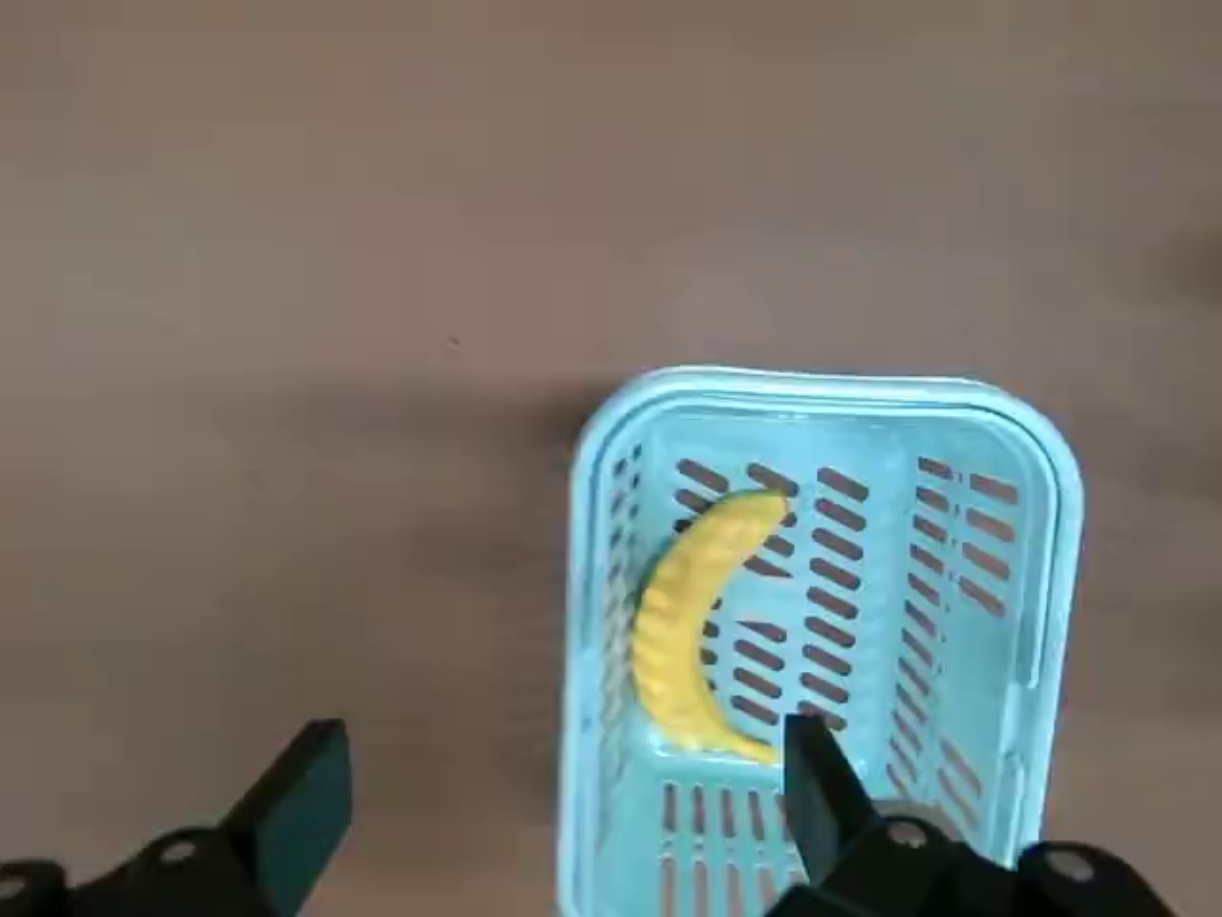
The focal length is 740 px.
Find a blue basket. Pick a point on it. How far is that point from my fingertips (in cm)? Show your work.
Where the fingertips would meet: pixel (573, 720), depth ≈ 15.6 cm
Blue basket: pixel (902, 612), depth ≈ 41.7 cm
Ahead = object depth − fingertip depth = 41.7 − 15.6 = 26.1 cm
Right of the fingertips ≈ 17.2 cm
Down from the fingertips ≈ 3.1 cm
Total distance = √(ahead² + right² + down²) = √(26.1² + 17.2² + 3.1²) = 31.4 cm
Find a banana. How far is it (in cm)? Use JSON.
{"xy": [707, 554], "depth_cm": 42.6}
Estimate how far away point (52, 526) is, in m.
0.477
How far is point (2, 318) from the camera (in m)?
0.462
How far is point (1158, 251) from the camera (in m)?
0.404
